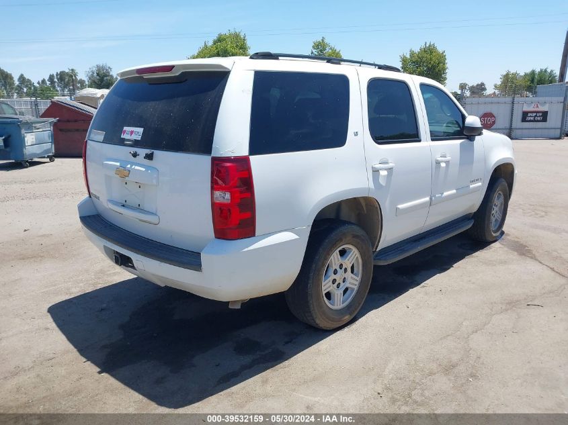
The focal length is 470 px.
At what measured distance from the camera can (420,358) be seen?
3.46 m

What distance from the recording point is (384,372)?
3.27 meters

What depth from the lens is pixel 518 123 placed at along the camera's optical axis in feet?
78.5

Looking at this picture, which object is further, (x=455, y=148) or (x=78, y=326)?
(x=455, y=148)

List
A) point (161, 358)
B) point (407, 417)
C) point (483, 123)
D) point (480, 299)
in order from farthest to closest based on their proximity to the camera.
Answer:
point (483, 123) > point (480, 299) > point (161, 358) > point (407, 417)

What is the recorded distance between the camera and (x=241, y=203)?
2.97 metres

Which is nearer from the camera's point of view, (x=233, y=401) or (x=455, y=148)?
(x=233, y=401)

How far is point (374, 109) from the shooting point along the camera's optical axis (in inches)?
161

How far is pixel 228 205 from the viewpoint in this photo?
2.95 meters

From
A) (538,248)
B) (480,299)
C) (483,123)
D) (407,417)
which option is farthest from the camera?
(483,123)

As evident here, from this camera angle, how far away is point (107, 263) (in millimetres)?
5469

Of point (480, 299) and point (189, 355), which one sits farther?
point (480, 299)

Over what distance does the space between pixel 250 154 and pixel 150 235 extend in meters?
1.05

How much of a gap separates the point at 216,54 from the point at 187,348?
36.8 metres

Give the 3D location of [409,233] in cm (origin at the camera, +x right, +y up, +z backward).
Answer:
(123, -20, -459)

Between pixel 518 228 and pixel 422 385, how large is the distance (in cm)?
457

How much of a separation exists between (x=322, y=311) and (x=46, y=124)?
13.0 m

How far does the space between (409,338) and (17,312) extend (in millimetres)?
3416

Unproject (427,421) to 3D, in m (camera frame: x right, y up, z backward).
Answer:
(0.85, -1.24, -2.78)

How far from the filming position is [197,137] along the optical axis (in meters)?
3.09

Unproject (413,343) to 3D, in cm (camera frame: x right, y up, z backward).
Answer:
(101, -102, -365)

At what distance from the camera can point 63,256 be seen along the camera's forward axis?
5.70 metres

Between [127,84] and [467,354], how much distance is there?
3.44 metres
